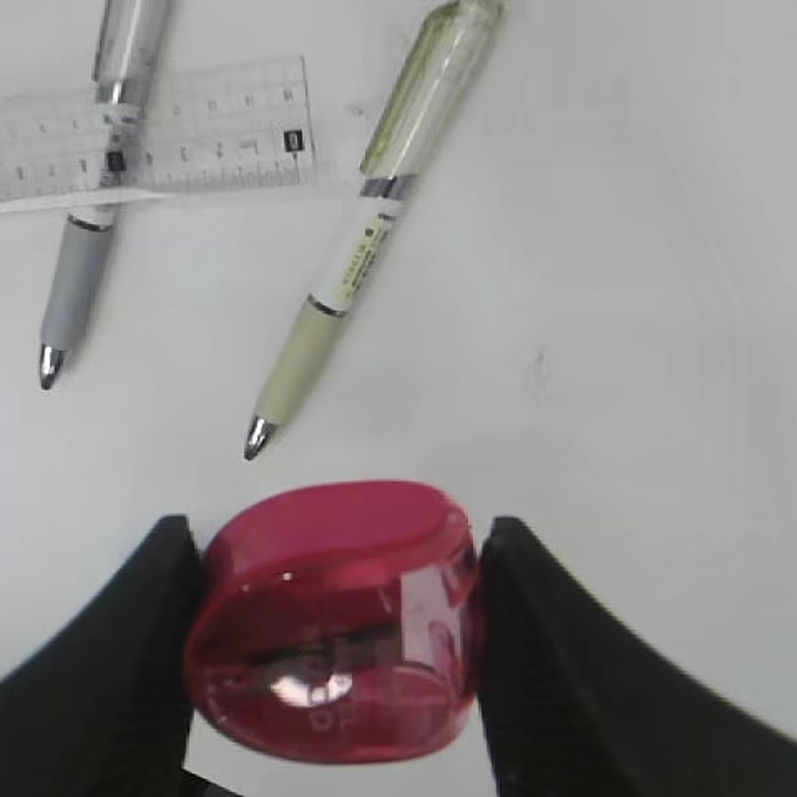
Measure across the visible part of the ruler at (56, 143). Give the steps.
Actual span ≈ 2.9 cm
Edge pixels: (52, 97), (63, 206)
Span in pixels = √((63 - 52)² + (206 - 97)²) = 110 px
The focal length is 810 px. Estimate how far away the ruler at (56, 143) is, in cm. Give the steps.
Distance from the camera = focal length · actual span / span in pixels = 810 · 2.9 / 110 = 21.4 cm
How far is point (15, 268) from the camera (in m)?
0.243
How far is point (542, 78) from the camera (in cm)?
20.0
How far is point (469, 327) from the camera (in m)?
0.226
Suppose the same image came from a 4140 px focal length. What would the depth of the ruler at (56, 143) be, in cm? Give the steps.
Distance from the camera = focal length · actual span / span in pixels = 4140 · 2.9 / 110 = 109.1 cm
